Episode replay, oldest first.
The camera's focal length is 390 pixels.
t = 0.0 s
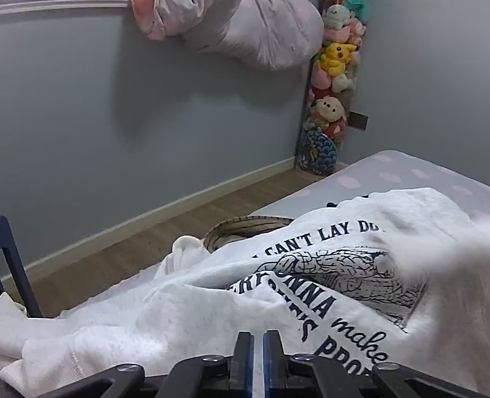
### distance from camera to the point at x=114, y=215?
Around 1.30 m.

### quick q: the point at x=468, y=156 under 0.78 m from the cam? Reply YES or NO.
NO

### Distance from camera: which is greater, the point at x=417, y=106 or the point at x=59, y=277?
The point at x=417, y=106, by depth.

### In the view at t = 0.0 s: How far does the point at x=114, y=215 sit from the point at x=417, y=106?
approx 1.53 m

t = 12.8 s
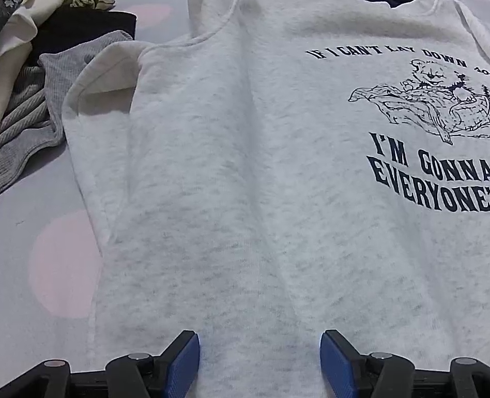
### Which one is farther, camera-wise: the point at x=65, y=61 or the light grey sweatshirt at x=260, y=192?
The point at x=65, y=61 is farther.

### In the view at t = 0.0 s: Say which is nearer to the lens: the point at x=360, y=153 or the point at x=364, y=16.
The point at x=364, y=16.

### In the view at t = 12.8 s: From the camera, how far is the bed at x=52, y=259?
About 0.20 m.

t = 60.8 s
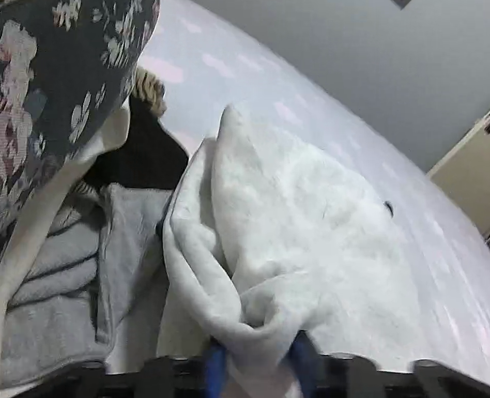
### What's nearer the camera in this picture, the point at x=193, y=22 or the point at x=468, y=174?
The point at x=193, y=22 is closest.

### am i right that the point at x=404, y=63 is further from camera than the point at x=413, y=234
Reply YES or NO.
YES

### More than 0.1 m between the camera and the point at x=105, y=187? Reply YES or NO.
YES

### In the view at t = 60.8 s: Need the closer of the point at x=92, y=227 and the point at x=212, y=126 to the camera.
It's the point at x=92, y=227.

